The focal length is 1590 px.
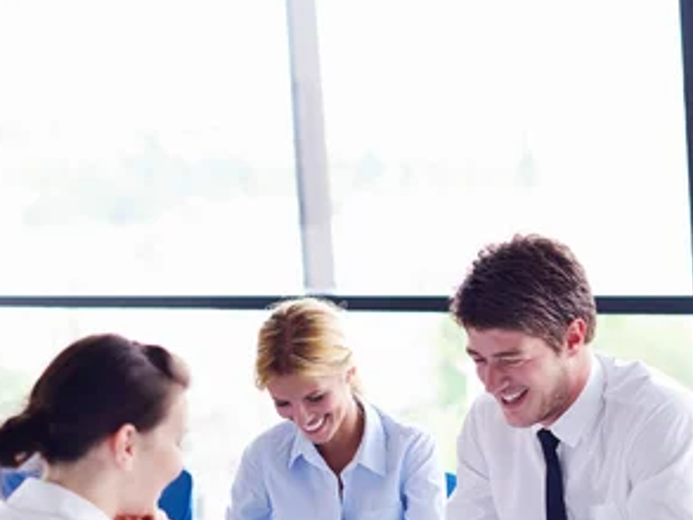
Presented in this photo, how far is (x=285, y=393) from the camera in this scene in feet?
11.2

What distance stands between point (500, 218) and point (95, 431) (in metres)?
2.19

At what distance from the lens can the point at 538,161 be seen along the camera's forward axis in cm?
419

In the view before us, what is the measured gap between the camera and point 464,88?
14.3ft

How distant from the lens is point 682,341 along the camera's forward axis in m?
3.86

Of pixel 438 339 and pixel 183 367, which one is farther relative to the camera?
pixel 438 339

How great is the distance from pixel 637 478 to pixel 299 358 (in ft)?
2.88

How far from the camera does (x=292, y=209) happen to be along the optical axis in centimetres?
481

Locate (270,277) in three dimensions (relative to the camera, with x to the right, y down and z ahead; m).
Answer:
(-0.23, 0.05, 4.88)

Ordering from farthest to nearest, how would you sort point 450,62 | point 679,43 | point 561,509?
1. point 450,62
2. point 679,43
3. point 561,509

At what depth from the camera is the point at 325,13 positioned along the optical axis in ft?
15.3

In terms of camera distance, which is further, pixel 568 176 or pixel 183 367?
pixel 568 176

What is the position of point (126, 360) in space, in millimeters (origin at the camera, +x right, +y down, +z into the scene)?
(-319, 146, 2318)

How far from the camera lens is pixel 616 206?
13.1 feet

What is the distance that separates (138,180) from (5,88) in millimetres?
779

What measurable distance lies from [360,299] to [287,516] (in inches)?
40.3

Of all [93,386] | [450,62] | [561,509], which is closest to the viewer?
[93,386]

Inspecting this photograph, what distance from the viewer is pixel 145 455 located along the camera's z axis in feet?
7.59

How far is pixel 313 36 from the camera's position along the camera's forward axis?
4688 mm

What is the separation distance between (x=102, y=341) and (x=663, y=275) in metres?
1.93

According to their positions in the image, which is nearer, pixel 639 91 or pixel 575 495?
pixel 575 495

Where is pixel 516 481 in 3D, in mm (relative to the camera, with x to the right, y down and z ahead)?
(322, 418, 2972)

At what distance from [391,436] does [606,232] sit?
88 centimetres
